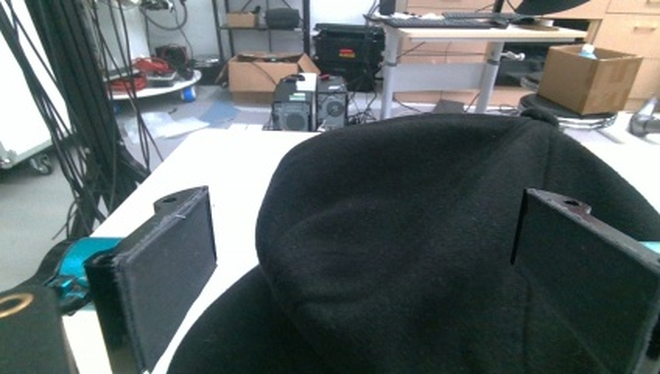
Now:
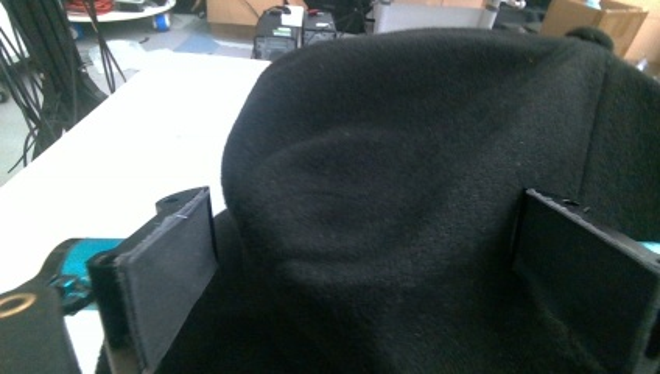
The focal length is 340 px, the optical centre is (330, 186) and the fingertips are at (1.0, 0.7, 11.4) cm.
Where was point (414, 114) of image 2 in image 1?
[404, 185]
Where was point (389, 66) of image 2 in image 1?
[380, 150]
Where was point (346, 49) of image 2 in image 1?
[346, 139]
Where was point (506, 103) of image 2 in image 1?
[475, 172]
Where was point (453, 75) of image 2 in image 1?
[433, 152]
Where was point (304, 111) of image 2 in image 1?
[316, 190]
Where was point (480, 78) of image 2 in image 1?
[454, 153]
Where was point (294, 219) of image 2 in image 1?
[309, 273]
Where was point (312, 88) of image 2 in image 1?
[321, 171]
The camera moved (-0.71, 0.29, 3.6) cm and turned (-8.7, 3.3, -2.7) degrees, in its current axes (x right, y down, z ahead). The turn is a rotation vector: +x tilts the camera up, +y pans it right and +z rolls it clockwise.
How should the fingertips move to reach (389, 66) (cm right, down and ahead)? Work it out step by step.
In image 1: (380, 150)
Lens distortion: small
Corrected for the turn = (380, 150) rotated by (8.7, -3.3, 2.7) degrees = (364, 99)
Parallax in y = 99 - 66 = 33 px
Pixels from centre = 99 - 186 = -87 px
Depth = (focal length × move down - pixels from centre × move ahead) / parallax = (340 × 0.29 - (-87) × 3.6) / 33 = (98.6 - (-313.2)) / 33 = 411.8 / 33 = 12.5 cm
Right of the camera = (x - centre x) × depth / focal length = (389 - 330) × 12.5 / 340 = 2.2 cm
Down from the camera = (y - centre y) × depth / focal length = (66 - 186) × 12.5 / 340 = -4.4 cm
Offset = (right, down, depth) - fingertips = (2.2, -4.4, 12.5) - (1.0, 0.7, 11.4) = (1.2, -5.1, 1.1) cm
Is that point where the fingertips would close? no
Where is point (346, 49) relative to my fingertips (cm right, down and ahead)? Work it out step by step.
In image 1: (346, 139)
Lens distortion: small
Corrected for the turn = (346, 139) rotated by (8.7, -3.3, 2.7) degrees = (330, 85)
Parallax in y = 85 - 49 = 36 px
Pixels from centre = 85 - 186 = -101 px
Depth = (focal length × move down - pixels from centre × move ahead) / parallax = (340 × 0.29 - (-101) × 3.6) / 36 = (98.6 - (-363.6)) / 36 = 462.2 / 36 = 12.8 cm
Right of the camera = (x - centre x) × depth / focal length = (346 - 330) × 12.8 / 340 = 0.6 cm
Down from the camera = (y - centre y) × depth / focal length = (49 - 186) × 12.8 / 340 = -5.2 cm
Offset = (right, down, depth) - fingertips = (0.6, -5.2, 12.8) - (1.0, 0.7, 11.4) = (-0.4, -5.9, 1.4) cm
Is that point where the fingertips would close? no
